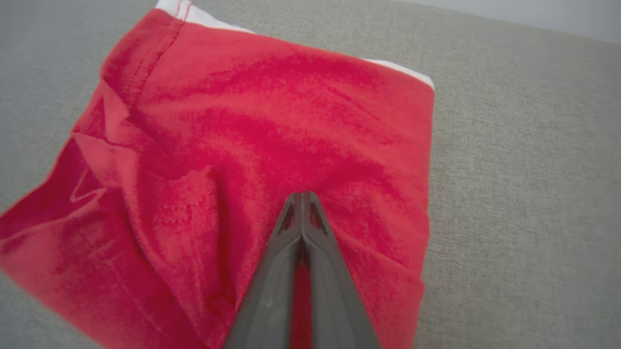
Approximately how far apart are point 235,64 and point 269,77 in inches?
0.79

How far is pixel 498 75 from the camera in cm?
18.0

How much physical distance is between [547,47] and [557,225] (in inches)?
7.16

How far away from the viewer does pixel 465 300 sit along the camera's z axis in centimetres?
11.8

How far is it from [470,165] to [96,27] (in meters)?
0.337

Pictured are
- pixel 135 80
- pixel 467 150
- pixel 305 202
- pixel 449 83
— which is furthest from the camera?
pixel 449 83

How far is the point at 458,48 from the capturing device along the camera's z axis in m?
0.195

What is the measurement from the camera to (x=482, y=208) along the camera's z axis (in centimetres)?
13.5

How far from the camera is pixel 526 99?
0.170 metres

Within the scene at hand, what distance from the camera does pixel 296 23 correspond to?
8.20 inches

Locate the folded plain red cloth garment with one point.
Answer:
[271,135]

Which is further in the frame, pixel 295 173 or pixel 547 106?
pixel 547 106

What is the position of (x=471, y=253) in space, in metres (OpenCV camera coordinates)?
(0.087, 0.032, 0.126)

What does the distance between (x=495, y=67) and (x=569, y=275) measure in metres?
0.159

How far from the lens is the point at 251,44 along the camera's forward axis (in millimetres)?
132

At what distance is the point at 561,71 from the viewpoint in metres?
0.187

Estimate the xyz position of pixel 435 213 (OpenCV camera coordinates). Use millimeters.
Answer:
(71, 11, 134)

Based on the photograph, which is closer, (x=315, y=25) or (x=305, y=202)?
(x=305, y=202)
